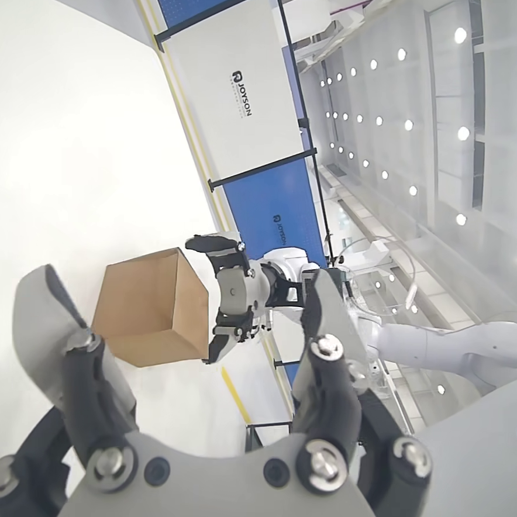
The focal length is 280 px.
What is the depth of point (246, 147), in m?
2.86
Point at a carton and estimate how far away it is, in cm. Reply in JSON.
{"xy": [148, 316], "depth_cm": 23.7}
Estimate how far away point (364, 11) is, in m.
4.70
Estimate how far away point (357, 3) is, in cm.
449.9
